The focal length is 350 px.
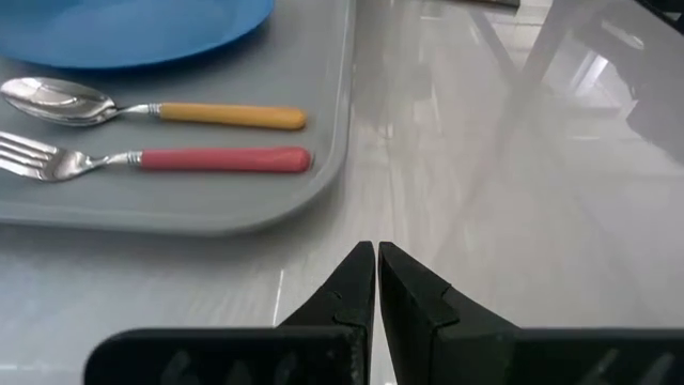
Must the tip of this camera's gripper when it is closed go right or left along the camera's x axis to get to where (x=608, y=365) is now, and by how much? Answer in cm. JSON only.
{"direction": "right", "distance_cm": 1.7}

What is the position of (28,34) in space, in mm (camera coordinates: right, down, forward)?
(-254, -129, 275)

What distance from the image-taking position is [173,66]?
0.890 feet

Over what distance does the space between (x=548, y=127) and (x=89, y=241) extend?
292 millimetres

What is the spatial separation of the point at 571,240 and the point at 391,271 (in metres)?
0.148

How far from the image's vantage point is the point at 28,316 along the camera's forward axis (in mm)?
144

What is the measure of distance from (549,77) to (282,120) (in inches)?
9.05

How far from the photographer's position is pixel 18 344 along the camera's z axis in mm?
137

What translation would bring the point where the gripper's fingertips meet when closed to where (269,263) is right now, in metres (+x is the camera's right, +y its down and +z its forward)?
(-0.046, 0.013, 0.056)

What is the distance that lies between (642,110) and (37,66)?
18.39 inches

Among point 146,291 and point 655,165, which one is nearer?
point 146,291

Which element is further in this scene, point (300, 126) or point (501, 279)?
point (300, 126)

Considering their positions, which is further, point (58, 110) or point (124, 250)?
point (58, 110)

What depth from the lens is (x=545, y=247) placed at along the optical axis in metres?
0.180

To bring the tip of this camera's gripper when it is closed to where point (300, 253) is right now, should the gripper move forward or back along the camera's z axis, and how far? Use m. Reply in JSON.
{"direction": "forward", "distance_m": 0.061}

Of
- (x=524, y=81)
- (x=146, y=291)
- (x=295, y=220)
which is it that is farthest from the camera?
(x=524, y=81)

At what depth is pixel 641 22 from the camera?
380mm

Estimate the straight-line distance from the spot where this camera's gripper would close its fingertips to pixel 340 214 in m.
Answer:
0.079

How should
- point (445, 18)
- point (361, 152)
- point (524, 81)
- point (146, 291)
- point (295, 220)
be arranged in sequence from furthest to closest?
point (445, 18), point (524, 81), point (361, 152), point (295, 220), point (146, 291)

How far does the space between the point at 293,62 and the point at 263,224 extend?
0.173 m

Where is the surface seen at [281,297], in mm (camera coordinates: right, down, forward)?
(-28, 46, 155)

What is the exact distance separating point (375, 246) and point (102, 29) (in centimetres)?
31.1

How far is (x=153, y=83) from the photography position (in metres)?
0.255

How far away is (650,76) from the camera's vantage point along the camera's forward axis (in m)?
0.302

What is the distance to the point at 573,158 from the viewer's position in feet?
0.741

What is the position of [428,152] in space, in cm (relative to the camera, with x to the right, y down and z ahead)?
(5.3, -2.8, 22.2)

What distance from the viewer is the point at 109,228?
6.46 inches
